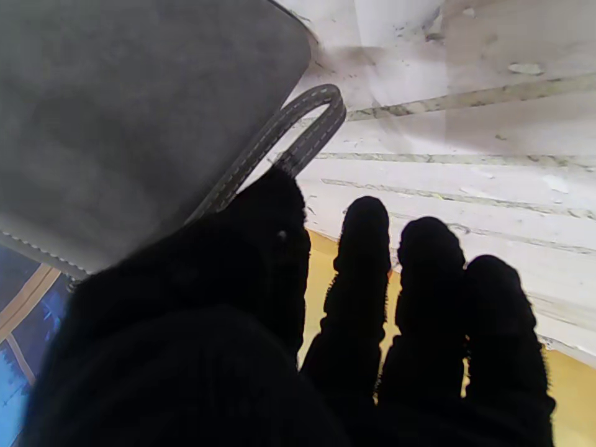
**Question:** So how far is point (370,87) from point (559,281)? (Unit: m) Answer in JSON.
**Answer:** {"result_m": 0.224}

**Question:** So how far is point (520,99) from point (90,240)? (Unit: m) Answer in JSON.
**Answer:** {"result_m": 0.185}

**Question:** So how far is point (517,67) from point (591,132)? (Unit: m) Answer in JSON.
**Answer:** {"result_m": 0.045}

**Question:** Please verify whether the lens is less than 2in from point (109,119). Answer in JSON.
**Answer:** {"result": false}

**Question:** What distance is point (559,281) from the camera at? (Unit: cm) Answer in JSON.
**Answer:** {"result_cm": 26.5}

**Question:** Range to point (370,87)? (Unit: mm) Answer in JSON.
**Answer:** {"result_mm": 198}

